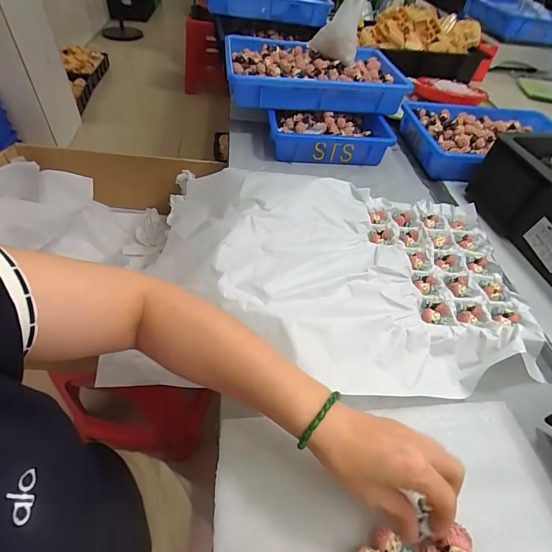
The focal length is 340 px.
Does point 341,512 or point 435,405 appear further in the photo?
point 435,405

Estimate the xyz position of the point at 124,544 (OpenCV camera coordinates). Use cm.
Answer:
(-14.8, 26.2, 33.0)

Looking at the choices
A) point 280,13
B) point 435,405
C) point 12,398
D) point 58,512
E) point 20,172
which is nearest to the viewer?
point 12,398

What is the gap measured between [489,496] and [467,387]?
0.338 feet

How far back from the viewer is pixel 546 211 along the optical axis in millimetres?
514

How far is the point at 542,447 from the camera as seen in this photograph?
356mm

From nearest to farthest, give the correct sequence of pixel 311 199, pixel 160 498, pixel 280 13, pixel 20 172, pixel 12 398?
pixel 12 398 < pixel 160 498 < pixel 311 199 < pixel 20 172 < pixel 280 13

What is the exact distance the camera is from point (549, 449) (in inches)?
14.02

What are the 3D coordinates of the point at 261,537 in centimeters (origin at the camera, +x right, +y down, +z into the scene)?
(-1.2, 21.5, 27.8)

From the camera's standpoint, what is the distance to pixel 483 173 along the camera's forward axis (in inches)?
24.53

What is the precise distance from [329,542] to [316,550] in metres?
0.012

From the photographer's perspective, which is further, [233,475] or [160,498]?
[160,498]

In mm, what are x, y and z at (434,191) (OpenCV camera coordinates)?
(317, -169, 675)

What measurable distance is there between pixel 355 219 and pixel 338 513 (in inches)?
15.11

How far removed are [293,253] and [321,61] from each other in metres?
0.505

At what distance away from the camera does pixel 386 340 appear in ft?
1.277

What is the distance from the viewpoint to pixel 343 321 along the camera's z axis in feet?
1.264

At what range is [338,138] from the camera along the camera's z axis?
2.152 ft

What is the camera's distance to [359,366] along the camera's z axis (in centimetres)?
36.3

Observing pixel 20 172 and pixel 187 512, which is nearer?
pixel 187 512

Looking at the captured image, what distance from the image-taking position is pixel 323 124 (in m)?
0.680

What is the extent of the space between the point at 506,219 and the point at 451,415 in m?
0.396

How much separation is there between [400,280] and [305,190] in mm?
201
